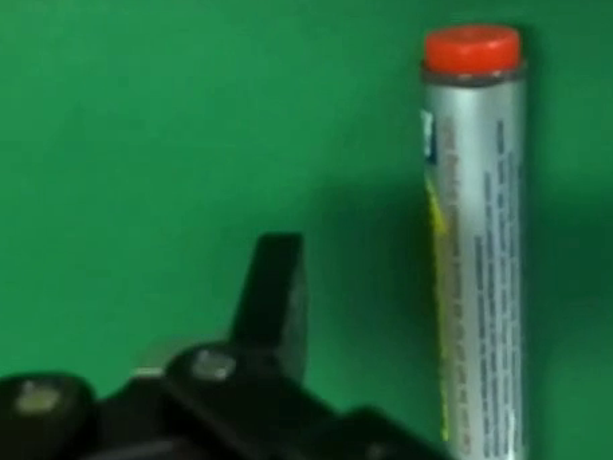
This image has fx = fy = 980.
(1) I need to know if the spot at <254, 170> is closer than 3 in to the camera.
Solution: Nope.
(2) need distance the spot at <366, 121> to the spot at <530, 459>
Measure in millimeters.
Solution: 84 mm.
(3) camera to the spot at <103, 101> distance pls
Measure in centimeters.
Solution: 18.8 cm.
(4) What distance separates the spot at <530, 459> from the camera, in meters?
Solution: 0.213 m.
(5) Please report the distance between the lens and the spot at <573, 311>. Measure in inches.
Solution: 7.8 in.
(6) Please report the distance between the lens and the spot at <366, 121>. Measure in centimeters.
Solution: 18.5 cm.
